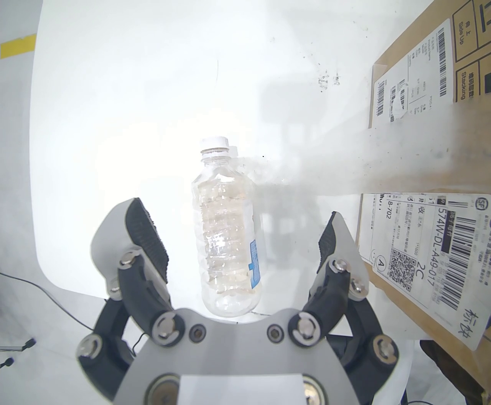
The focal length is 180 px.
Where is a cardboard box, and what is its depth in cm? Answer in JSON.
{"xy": [423, 88], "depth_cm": 11.8}
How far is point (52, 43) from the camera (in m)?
0.224
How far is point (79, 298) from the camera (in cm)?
101.1
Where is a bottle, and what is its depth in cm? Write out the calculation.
Location: (222, 193)
Edge pixels: (218, 136), (232, 316)
Apparent span = √((232 − 218)² + (316 − 136)²) = 181 px
Real span ≈ 18.0 cm
Distance = focal length × real span ÷ apparent span = 180 × 18.0 ÷ 181 = 17.9 cm
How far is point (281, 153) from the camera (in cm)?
21.6
